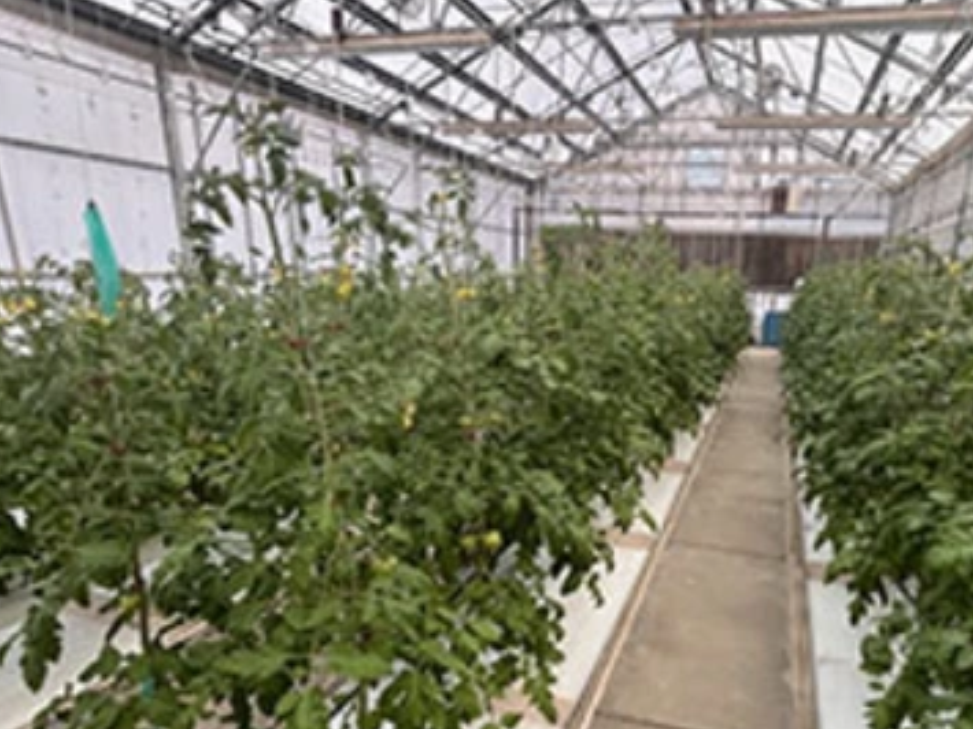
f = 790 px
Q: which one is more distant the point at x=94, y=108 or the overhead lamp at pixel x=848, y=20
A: point at x=94, y=108
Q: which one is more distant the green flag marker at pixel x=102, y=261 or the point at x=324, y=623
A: green flag marker at pixel x=102, y=261
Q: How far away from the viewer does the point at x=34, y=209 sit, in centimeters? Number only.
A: 573.2
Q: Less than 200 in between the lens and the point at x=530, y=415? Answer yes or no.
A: Yes.
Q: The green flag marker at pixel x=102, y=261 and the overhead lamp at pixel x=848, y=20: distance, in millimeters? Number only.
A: 4626
